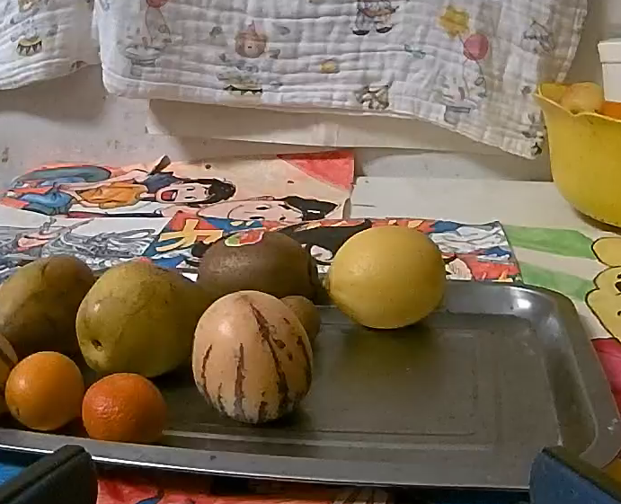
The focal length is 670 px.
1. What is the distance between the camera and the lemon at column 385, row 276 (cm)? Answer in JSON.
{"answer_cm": 33.4}
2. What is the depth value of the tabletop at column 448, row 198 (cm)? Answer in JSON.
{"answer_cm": 59.5}
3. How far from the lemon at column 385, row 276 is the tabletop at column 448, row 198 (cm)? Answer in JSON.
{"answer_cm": 28.2}
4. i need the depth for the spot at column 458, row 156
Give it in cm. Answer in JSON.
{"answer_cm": 65.2}
